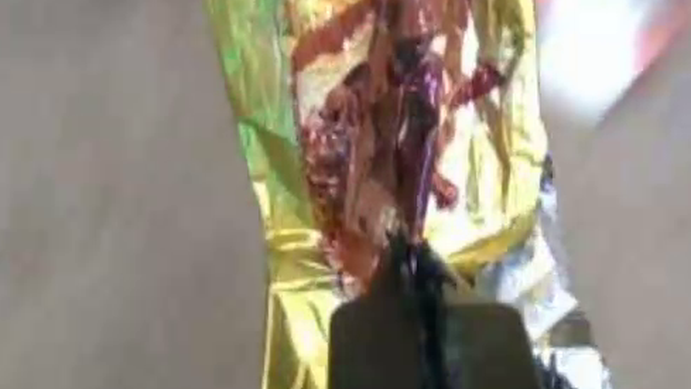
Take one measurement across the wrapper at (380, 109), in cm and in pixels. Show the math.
Real size: about 6.9 cm
Opposite edges: (238, 131), (537, 86)
Size in pixels = sqrt((537 - 238)^2 + (131 - 86)^2) = 302 px
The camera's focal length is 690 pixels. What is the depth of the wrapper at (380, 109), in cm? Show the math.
Distance from the camera = focal length * real size / size in pixels = 690 * 6.9 / 302 = 15.8 cm
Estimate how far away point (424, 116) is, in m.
0.151
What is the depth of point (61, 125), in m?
0.381
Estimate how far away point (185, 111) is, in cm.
40.7
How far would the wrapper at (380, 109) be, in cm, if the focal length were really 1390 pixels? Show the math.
Distance from the camera = focal length * real size / size in pixels = 1390 * 6.9 / 302 = 31.8 cm
